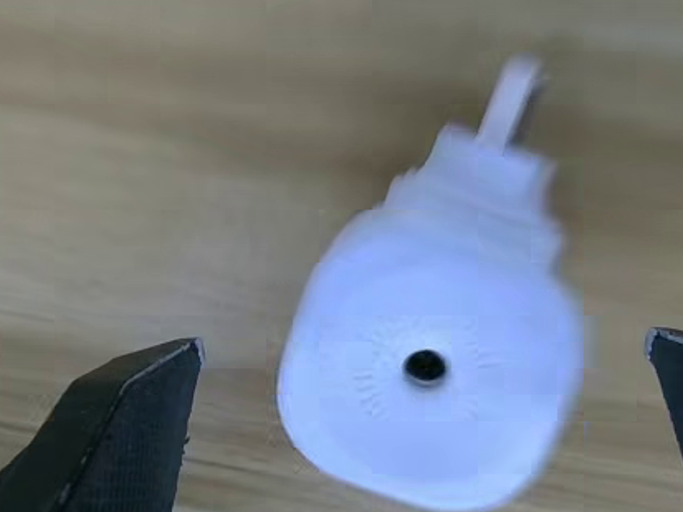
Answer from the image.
**Question:** How long would a straight line from the spot at (103,192) to the spot at (245,156) be, in cm? Just the number.
**Answer:** 3.7

**Question:** Distance from camera: which is greater, the spot at (424,271) or the spot at (245,156)?
**Answer:** spot at (245,156)

**Question:** Say the depth of the spot at (209,194). Measure in cm. Just the number.
**Answer:** 15.4

**Question:** Is the spot at (422,458) less than 5 cm away from where the picture was taken? Write 1 for yes and 0 for no.
**Answer:** 0

**Question:** How much larger is the depth of the spot at (250,134) than that of the spot at (329,276), in cm? Just the number.
**Answer:** 3.1

**Question:** How distant is the spot at (209,194) from the spot at (422,458), in cm? Just the number.
**Answer:** 7.8

**Question:** Need depth of the spot at (103,192) from the camera. Measure in cm. Just the number.
**Answer:** 15.8

